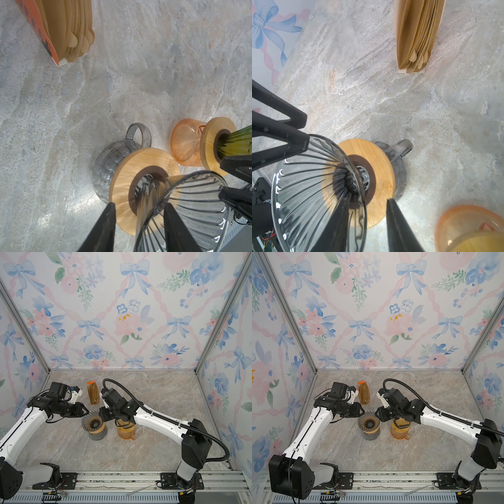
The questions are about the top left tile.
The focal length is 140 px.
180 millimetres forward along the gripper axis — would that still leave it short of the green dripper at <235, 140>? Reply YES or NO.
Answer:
NO.
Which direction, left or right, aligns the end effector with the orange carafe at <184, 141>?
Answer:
Right.
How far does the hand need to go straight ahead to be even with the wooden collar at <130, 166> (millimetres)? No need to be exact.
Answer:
66 millimetres.
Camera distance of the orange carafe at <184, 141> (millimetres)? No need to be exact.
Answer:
311 millimetres.
